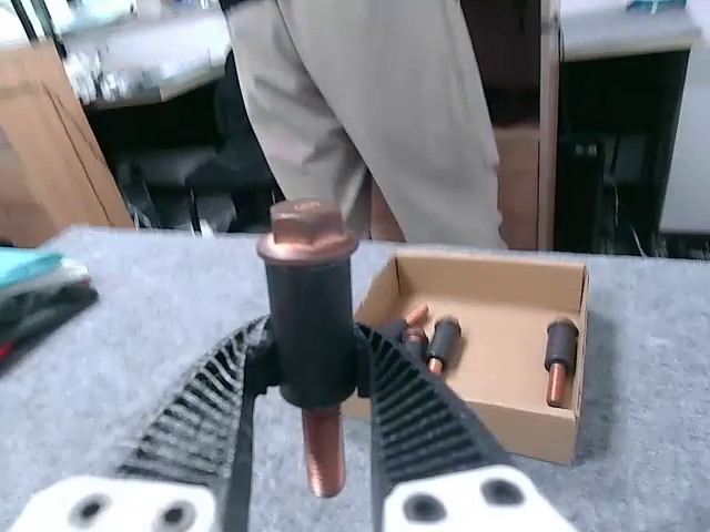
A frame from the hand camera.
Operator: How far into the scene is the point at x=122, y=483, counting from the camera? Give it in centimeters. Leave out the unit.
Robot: 7.7
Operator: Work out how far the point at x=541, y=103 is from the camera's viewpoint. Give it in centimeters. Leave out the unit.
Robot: 92.0
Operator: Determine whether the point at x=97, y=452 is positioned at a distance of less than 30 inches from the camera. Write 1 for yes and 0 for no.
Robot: 1
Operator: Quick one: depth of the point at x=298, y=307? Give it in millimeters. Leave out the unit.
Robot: 113
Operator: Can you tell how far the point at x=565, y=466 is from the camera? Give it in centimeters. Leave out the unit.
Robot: 27.4
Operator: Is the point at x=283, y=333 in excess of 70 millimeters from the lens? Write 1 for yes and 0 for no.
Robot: 1
